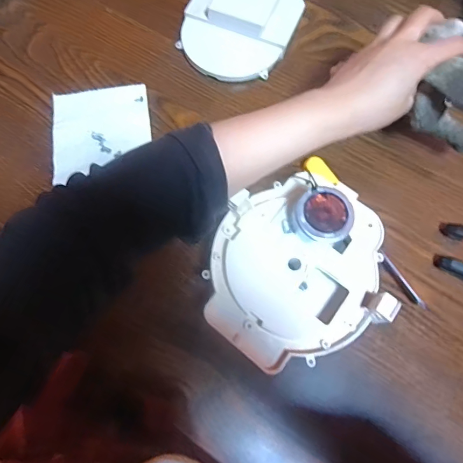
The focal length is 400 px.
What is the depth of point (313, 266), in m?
0.302
